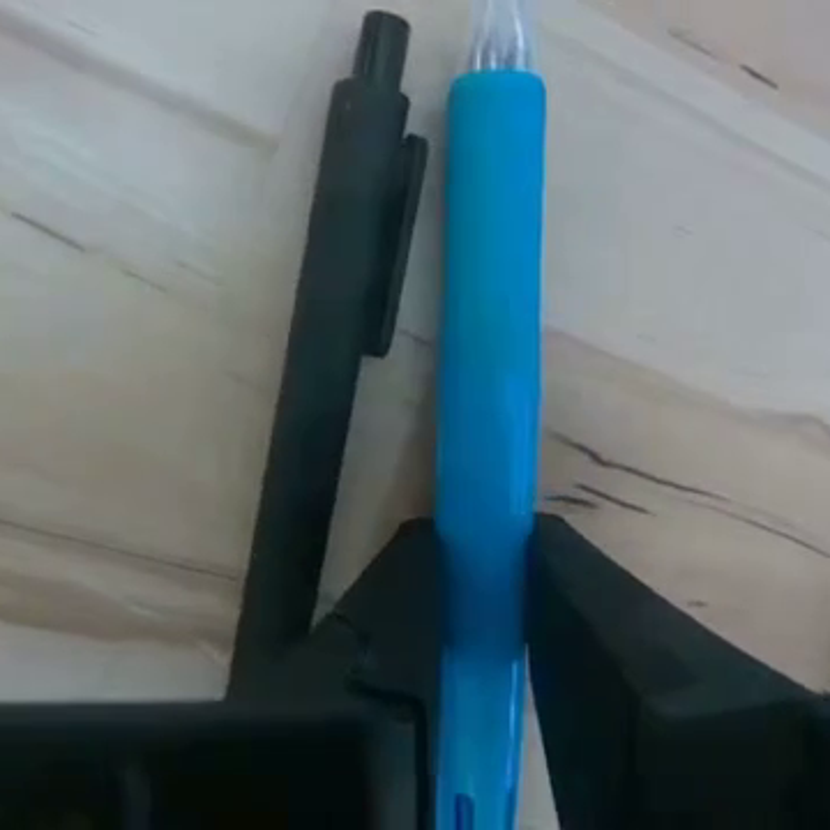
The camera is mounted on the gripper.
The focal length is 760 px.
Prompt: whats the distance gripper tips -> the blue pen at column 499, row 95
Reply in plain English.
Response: Straight-line range from the fingertips to the blue pen: 2.4in.

